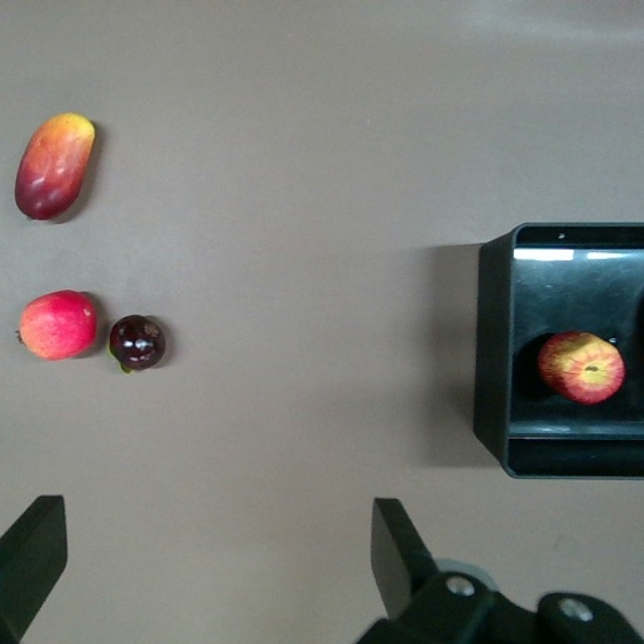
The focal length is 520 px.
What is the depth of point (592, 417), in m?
0.586
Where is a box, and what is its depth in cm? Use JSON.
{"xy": [494, 349], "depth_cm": 52.3}
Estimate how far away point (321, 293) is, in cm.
58.9
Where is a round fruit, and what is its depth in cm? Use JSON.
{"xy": [58, 325], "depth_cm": 53.9}
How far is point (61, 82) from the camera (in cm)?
58.5
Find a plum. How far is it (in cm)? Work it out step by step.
Pixel: (136, 344)
Edges: (120, 319), (153, 365)
Size in pixels = sqrt((153 - 120)^2 + (365 - 319)^2) = 57 px
Actual size: about 6.0 cm
Distance from the camera = focal length * actual size / size in pixels = 520 * 6.0 / 57 = 54.7 cm
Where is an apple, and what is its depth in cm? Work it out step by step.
Pixel: (580, 368)
Edges: (566, 398), (596, 336)
Size in pixels = sqrt((596 - 566)^2 + (398 - 336)^2) = 69 px
Actual size: about 6.9 cm
Distance from the camera = focal length * actual size / size in pixels = 520 * 6.9 / 69 = 52.0 cm
